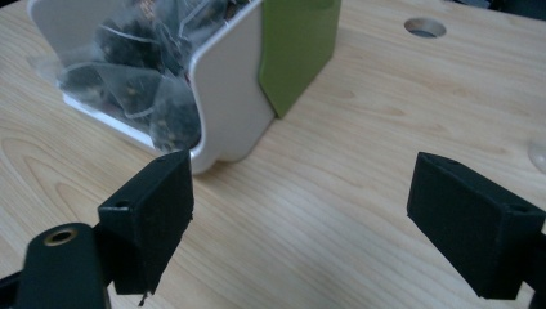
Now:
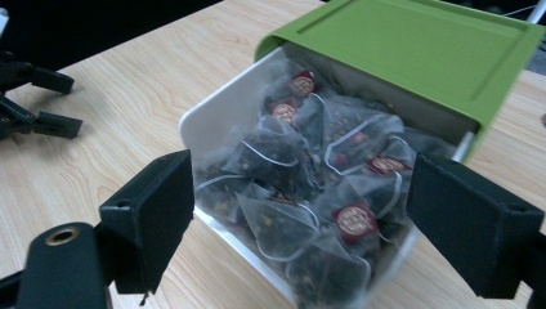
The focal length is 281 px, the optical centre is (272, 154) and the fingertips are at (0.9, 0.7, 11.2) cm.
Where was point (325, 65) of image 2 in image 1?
out of view
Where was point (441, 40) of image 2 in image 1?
out of view
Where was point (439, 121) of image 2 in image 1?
out of view
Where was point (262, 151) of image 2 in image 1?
[119, 28]
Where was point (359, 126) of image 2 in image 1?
[206, 4]
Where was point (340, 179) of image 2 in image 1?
[192, 48]
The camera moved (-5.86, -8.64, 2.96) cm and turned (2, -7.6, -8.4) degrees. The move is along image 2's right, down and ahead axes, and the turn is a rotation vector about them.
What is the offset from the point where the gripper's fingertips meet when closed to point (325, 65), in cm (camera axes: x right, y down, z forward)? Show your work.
In image 1: out of view, so can't triangulate
Estimated depth ~ 21.8 cm
Right of the camera = (x - centre x) * depth / focal length = (325 - 272) * 21.8 / 281 = 4.1 cm
Down from the camera = (y - centre y) * depth / focal length = (65 - 154) * 21.8 / 281 = -6.9 cm
Offset = (right, down, depth) - fingertips = (4.1, -6.9, 21.8) - (0.9, 0.7, 11.2) = (3.2, -7.6, 10.6) cm
Between the fingers? no
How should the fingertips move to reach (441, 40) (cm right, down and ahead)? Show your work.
In image 1: out of view, so can't triangulate
Estimated depth ~ 18.6 cm
Right of the camera = (x - centre x) * depth / focal length = (441 - 272) * 18.6 / 281 = 11.2 cm
Down from the camera = (y - centre y) * depth / focal length = (40 - 154) * 18.6 / 281 = -7.5 cm
Offset = (right, down, depth) - fingertips = (11.2, -7.5, 18.6) - (0.9, 0.7, 11.2) = (10.3, -8.2, 7.4) cm
Between the fingers? no
